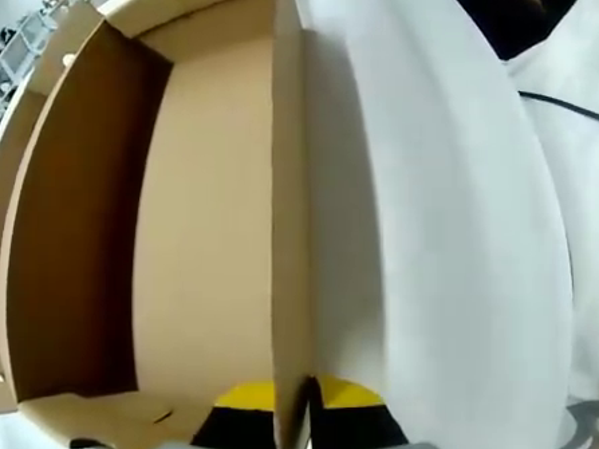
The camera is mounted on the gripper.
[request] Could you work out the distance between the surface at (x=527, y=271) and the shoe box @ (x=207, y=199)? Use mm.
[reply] 205
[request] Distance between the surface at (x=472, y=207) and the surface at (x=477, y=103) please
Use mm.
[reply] 82
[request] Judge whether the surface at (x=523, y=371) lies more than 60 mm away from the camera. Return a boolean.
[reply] true
